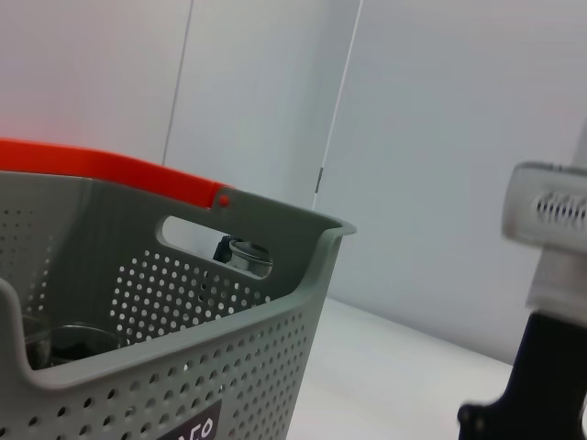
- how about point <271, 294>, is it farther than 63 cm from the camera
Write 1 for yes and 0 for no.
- 0
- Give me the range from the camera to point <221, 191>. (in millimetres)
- 448 mm
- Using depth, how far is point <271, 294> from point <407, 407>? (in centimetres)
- 24.1 cm
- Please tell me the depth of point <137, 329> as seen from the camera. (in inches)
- 18.7 in
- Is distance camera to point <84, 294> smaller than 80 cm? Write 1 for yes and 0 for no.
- 1
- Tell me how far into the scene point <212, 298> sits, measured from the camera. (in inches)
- 17.7 in
